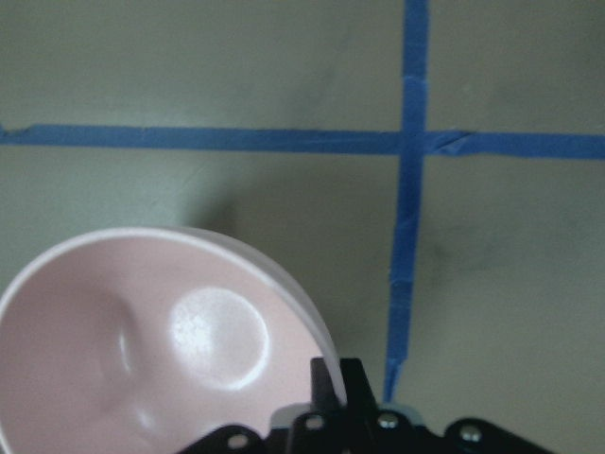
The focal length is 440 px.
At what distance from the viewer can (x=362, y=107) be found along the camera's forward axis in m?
0.18

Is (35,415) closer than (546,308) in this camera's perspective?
Yes

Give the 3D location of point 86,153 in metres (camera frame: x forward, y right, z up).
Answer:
(0.202, -0.100, 0.035)

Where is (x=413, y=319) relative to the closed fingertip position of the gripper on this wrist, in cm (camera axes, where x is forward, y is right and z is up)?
(4.1, 3.8, 1.6)

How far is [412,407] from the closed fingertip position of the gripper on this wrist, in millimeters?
71

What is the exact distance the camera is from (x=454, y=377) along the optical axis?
0.20 metres

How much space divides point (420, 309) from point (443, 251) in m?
0.03

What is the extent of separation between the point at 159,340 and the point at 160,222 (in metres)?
0.05

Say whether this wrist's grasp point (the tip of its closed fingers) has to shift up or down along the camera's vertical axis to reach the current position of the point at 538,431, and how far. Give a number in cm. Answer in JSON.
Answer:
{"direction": "down", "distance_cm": 3.8}

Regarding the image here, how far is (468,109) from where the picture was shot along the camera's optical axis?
17.7cm

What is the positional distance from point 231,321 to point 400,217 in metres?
0.09

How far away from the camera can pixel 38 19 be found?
0.625 ft

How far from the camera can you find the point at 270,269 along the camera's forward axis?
153mm

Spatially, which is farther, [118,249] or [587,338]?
[587,338]

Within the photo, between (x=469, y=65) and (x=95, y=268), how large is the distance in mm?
162

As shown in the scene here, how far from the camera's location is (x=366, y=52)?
177 millimetres

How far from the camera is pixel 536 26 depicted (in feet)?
0.55

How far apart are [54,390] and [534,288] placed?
0.20 metres

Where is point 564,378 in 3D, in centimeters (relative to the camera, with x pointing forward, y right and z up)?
(19.8, 11.8, -6.8)

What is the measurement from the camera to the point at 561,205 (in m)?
0.18

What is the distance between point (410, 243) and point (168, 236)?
0.339 feet

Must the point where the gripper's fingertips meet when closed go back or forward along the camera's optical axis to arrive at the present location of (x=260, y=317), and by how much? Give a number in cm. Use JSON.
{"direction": "forward", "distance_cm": 2.5}

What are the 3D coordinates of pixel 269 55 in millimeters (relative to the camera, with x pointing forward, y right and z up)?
(182, -14, 72)

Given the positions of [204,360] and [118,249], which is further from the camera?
[204,360]

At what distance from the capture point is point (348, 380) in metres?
0.14
